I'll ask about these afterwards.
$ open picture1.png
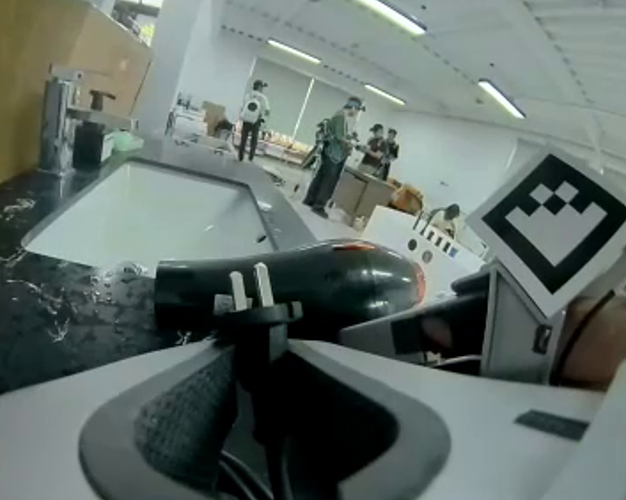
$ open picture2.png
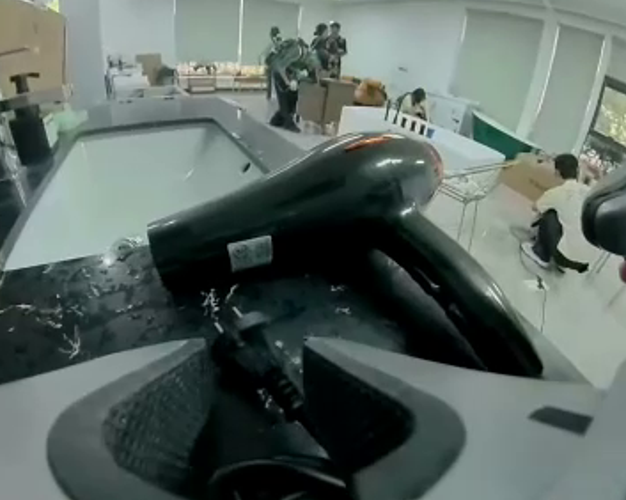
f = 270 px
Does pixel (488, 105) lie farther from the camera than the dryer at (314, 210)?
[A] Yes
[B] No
A
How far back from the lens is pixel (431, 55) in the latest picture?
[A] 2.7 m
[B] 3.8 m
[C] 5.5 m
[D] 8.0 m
B
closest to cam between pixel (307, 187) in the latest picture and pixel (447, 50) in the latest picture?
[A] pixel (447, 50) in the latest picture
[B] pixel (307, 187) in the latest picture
B
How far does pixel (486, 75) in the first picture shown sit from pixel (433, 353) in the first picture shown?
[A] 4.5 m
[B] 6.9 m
A
